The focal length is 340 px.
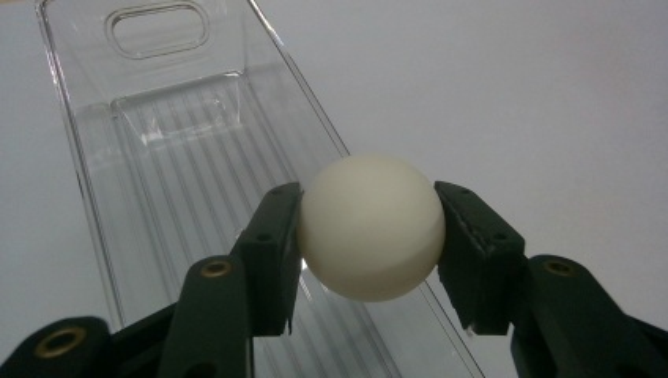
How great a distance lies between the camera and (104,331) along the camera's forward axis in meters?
0.056

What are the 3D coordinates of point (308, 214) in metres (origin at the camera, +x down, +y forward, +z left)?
(0.007, 0.086, 0.006)

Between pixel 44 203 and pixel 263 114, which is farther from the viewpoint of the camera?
pixel 263 114

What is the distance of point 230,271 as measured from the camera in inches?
2.65

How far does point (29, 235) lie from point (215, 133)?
0.112 meters

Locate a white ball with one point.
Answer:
[371,227]

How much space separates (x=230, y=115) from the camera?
0.231 m

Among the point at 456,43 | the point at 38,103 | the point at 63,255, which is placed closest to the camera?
the point at 63,255

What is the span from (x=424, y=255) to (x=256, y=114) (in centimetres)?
18.5

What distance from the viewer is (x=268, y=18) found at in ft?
0.924

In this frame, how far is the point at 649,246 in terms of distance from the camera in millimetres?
237

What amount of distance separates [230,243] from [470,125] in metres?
0.196

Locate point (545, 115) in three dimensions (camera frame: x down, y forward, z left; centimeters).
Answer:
(-6.1, 28.2, -17.8)

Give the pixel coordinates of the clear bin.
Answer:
[158, 158]

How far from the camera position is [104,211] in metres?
0.188

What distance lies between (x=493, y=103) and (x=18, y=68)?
344 millimetres

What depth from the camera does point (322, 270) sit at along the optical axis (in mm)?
84

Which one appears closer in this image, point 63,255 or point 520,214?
point 63,255

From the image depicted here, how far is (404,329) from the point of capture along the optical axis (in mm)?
184
